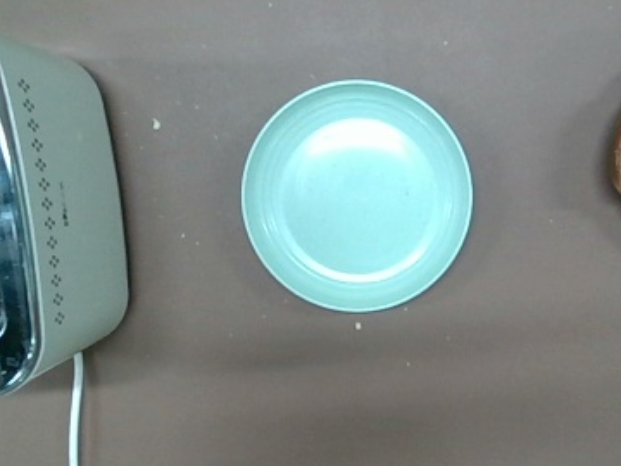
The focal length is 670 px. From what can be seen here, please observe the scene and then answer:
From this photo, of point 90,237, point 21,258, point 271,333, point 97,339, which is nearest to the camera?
point 21,258

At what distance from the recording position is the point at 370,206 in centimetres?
58.8

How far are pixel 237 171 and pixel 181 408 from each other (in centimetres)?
22.5

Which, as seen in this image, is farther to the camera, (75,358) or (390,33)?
(75,358)

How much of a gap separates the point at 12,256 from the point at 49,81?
0.136m

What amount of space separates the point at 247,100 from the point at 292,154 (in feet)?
0.205

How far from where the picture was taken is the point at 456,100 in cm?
57.9

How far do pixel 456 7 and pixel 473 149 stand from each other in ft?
0.401

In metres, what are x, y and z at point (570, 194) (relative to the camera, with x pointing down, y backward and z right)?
(-0.035, -0.576, 0.232)

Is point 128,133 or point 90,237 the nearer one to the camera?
point 90,237

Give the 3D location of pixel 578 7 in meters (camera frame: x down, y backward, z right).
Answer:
(-0.195, -0.561, 0.232)

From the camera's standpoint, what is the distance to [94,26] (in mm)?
604

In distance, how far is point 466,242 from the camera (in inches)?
23.22

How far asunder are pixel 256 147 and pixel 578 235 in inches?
11.62

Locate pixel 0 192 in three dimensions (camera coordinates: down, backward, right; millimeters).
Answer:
(-25, -438, -191)

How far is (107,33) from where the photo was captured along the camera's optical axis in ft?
1.979

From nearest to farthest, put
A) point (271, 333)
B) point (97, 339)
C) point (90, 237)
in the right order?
1. point (90, 237)
2. point (97, 339)
3. point (271, 333)

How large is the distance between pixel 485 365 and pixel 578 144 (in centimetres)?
21.6

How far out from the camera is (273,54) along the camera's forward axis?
591 mm

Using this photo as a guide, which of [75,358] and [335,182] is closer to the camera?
[335,182]

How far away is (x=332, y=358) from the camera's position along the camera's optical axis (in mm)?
612

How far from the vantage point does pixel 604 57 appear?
1.844 feet

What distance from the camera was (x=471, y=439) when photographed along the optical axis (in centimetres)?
60.7
